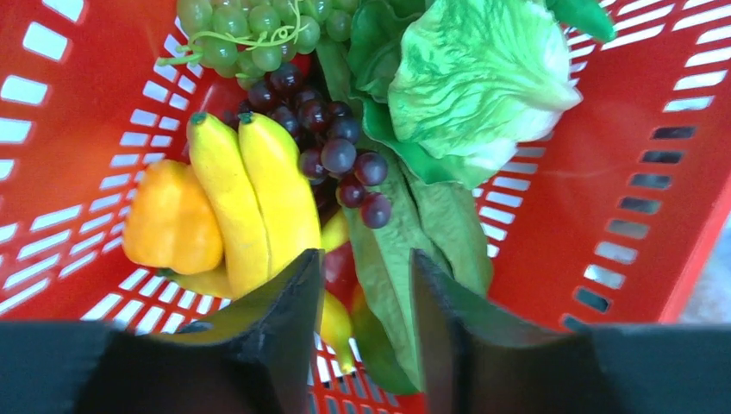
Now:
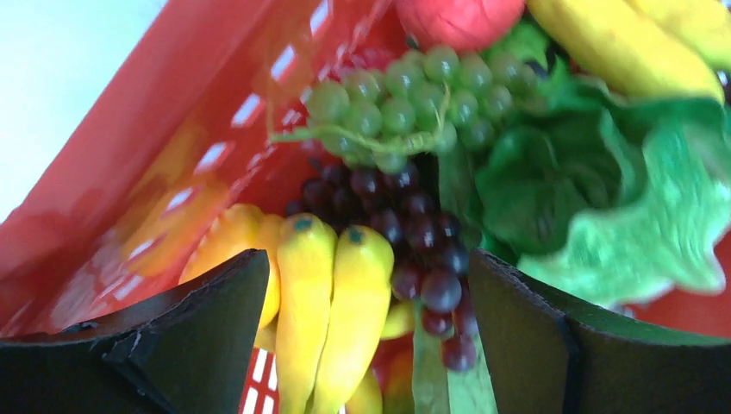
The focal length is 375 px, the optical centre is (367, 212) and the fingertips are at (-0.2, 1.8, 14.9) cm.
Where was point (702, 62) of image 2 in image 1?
out of view
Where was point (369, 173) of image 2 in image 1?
[261, 85]
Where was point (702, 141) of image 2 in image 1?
out of view
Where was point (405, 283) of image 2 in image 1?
[311, 163]
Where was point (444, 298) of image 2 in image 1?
[341, 160]
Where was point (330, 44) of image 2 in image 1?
out of view
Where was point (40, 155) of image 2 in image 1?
out of view
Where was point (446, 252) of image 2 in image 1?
[336, 126]
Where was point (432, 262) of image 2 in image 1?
[327, 138]
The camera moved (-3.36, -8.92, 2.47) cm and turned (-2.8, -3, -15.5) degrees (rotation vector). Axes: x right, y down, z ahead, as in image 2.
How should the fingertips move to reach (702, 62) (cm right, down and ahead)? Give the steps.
In image 1: out of view, so can't triangulate
Depth by eye ≈ 18.9 cm
Right of the camera ≈ 17.3 cm
Down from the camera ≈ -7.8 cm
Offset = (right, down, depth) - fingertips = (17.3, -7.8, 18.9) - (-0.2, 1.8, 14.9) = (17.5, -9.6, 4.0) cm
Would closing now pinch that exact spot? no
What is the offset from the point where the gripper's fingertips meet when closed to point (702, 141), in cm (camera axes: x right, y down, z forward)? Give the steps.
In image 1: out of view, so can't triangulate
Depth by eye ≈ 16.4 cm
Right of the camera ≈ 15.0 cm
Down from the camera ≈ -3.2 cm
Offset = (right, down, depth) - fingertips = (15.0, -3.2, 16.4) - (-0.2, 1.8, 14.9) = (15.2, -5.0, 1.5) cm
Would closing now pinch that exact spot? no
